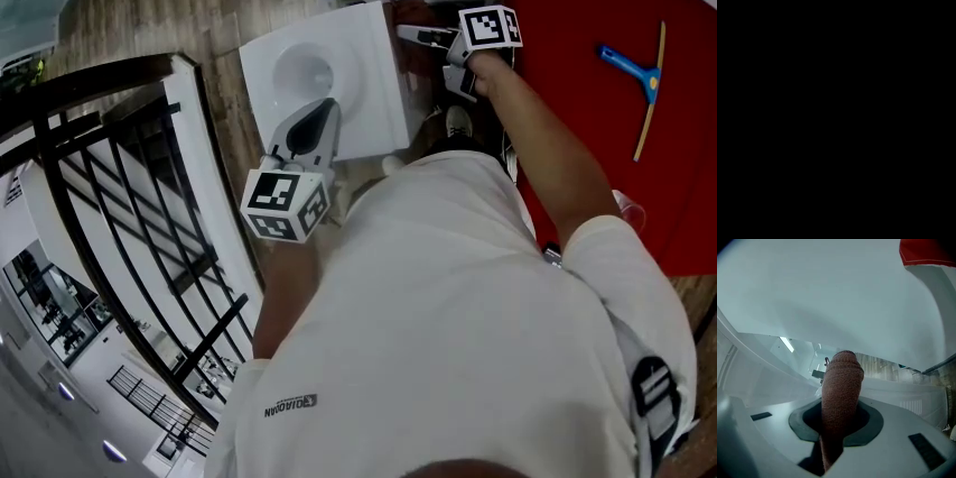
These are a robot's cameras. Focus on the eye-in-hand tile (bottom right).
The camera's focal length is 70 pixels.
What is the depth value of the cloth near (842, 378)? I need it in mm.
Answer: Roughly 70 mm from the viewpoint.
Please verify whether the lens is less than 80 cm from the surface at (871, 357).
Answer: No.
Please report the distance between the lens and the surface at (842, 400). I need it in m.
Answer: Depth: 0.064 m.
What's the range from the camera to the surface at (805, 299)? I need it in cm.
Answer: Maybe 17.5 cm.
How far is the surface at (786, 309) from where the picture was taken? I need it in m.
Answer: The surface at (786, 309) sits about 0.207 m away.
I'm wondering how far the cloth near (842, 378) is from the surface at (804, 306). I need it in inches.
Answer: Roughly 10.3 in.
